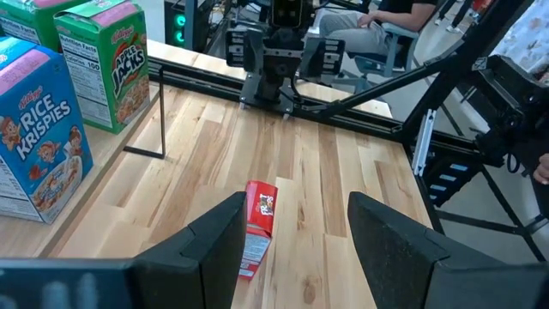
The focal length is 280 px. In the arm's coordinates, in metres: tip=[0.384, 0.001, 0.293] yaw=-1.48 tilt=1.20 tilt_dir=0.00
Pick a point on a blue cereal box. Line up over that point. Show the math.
Blue cereal box: pixel (46, 163)
Where the gripper would land: below the picture
Offset right in the picture: about -0.168 m
Offset up in the picture: about 0.084 m
Picture right, in the arm's axes = (cos(yaw), sin(yaw)) = (cos(-1.48), sin(-1.48)) = (0.091, -0.996)
Picture up, in the arm's axes = (-sin(yaw), cos(yaw)) = (0.996, 0.091)
Move = offset right * picture right + offset up * picture up = -0.168 * (0.091, -0.996) + 0.084 * (0.996, 0.091) = (0.068, 0.175) m
New position = tip + move = (0.384, 0.001) + (0.068, 0.175) = (0.452, 0.176) m
Length of the move = sqrt(0.068^2 + 0.175^2) = 0.188 m
Already lined up (within 0.02 m)? 0.188 >= 0.02, so no
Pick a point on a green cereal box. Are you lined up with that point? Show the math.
Green cereal box: pixel (26, 14)
Where the gripper would land: below the picture
Offset right in the picture: about -0.219 m
Offset up in the picture: about 0.183 m
Picture right, in the arm's axes = (cos(yaw), sin(yaw)) = (cos(-1.48), sin(-1.48)) = (0.091, -0.996)
Picture up, in the arm's axes = (-sin(yaw), cos(yaw)) = (0.996, 0.091)
Move = offset right * picture right + offset up * picture up = -0.219 * (0.091, -0.996) + 0.183 * (0.996, 0.091) = (0.162, 0.235) m
New position = tip + move = (0.384, 0.001) + (0.162, 0.235) = (0.546, 0.236) m
Length of the move = sqrt(0.162^2 + 0.235^2) = 0.285 m
Lined up (within 0.02 m)? 0.285 >= 0.02, so no
